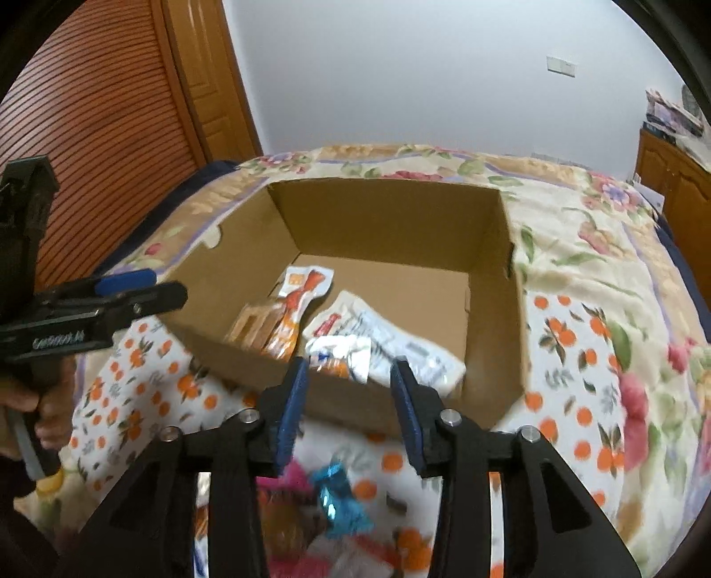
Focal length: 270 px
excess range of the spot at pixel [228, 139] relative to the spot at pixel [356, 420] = 124 centimetres
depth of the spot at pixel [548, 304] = 28 centimetres
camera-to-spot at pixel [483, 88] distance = 101 centimetres
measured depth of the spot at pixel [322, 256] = 41 centimetres
